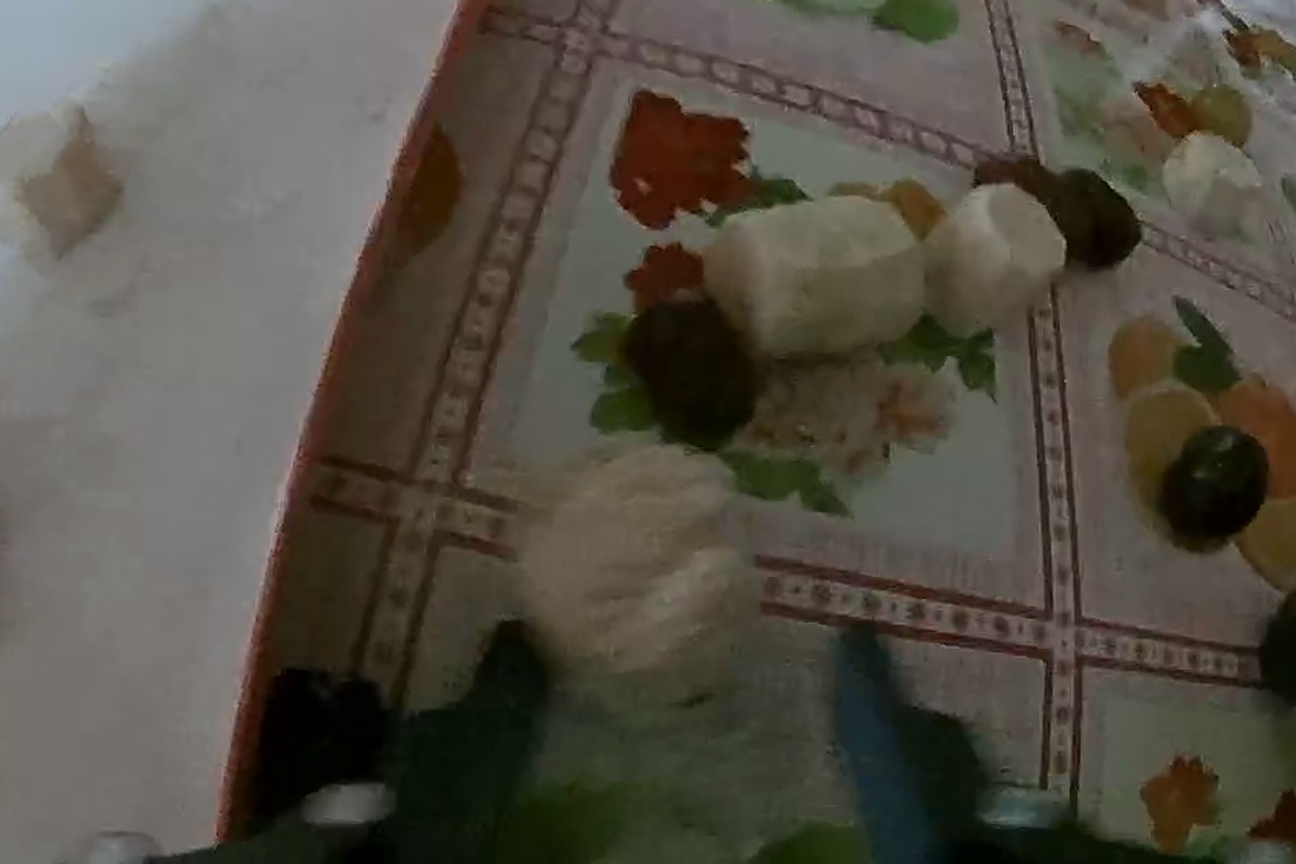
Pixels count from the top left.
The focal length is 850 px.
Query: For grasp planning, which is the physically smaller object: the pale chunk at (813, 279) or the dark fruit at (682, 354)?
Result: The dark fruit.
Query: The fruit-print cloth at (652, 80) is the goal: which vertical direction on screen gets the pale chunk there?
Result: Up.
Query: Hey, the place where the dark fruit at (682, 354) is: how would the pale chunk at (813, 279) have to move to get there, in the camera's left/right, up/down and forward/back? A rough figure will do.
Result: 2 centimetres left; 1 centimetre down; 0 centimetres back.
